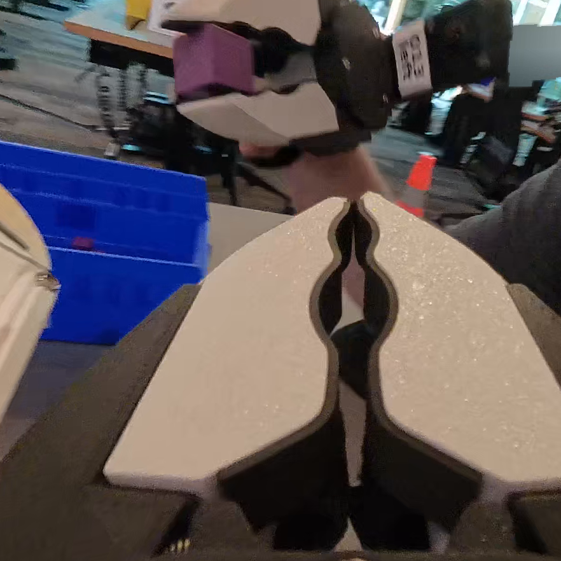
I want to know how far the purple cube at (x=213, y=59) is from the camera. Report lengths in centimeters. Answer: Close to 21.3 centimeters.
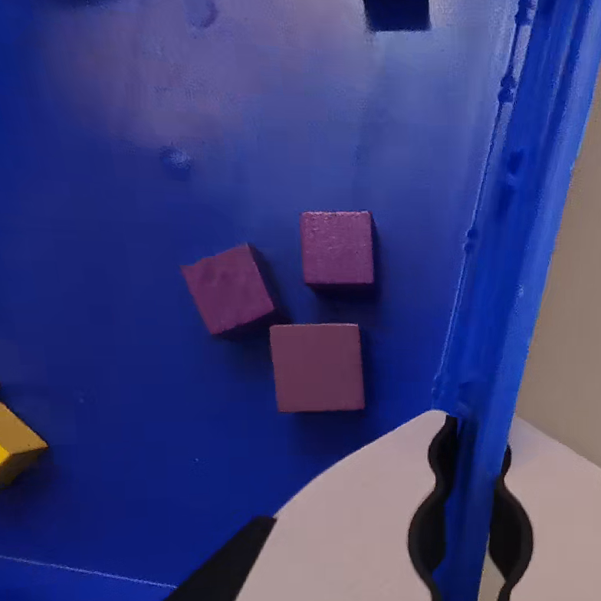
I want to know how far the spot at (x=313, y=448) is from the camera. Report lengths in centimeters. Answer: Close to 20.2 centimeters.
